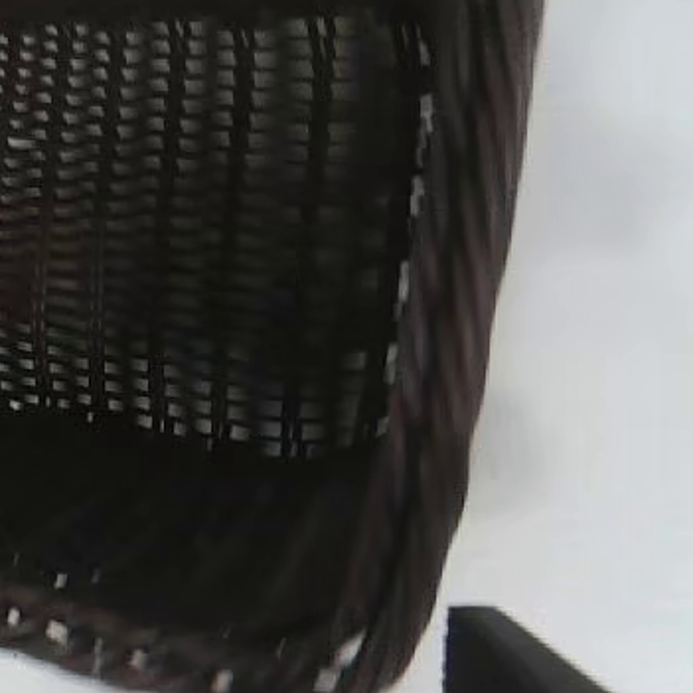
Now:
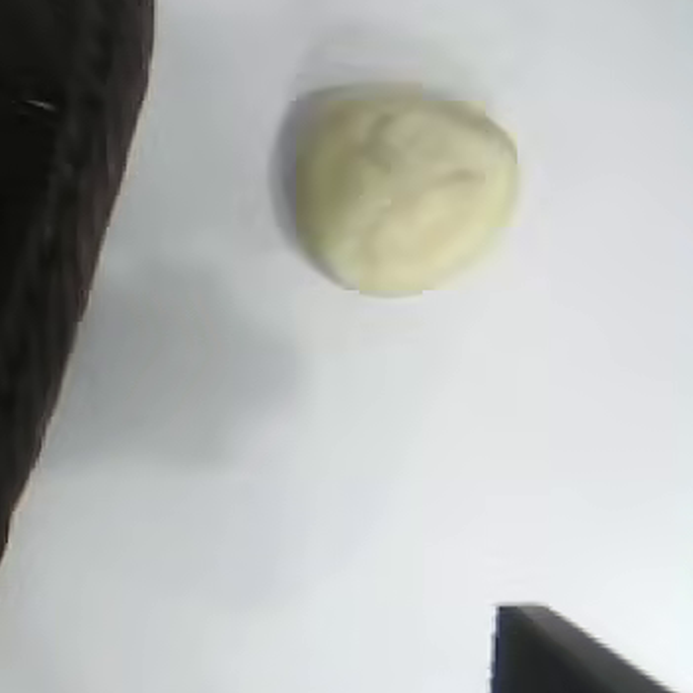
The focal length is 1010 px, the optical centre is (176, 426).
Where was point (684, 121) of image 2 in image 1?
out of view
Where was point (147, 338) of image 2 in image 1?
[494, 464]
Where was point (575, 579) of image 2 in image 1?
out of view
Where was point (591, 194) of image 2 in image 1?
out of view
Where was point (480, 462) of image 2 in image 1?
out of view
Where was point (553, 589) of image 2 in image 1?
out of view
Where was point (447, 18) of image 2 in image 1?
out of view
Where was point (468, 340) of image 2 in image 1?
out of view
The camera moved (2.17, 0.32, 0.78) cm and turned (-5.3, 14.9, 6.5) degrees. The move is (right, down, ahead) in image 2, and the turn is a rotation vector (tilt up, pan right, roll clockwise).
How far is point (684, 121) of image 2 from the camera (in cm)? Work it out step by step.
Same point in image 1: out of view, so can't triangulate
Estimated depth ~ 29.2 cm
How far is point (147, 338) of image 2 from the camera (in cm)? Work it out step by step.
Same point in image 1: (494, 464)
Lens distortion: small
Without the rotation = (494, 464) rotated by (5.3, -14.9, -6.5) degrees = (219, 350)
Parallax in x = 219 - 147 = 72 px
Pixels from centre = 219 - 176 = 43 px
Depth = (focal length * move right - pixels from centre * move ahead) / parallax = (1010 * 2.17 - 43 * 0.78) / 72 = (2191.7 - 33.54) / 72 = 2158.16 / 72 = 30.0 cm
